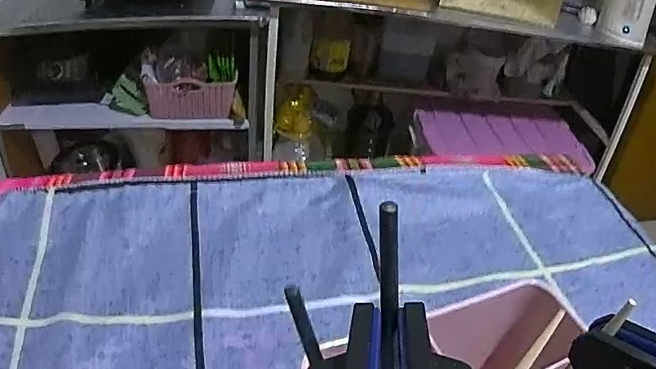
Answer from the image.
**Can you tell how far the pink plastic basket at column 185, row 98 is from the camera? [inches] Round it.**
approx. 42 inches

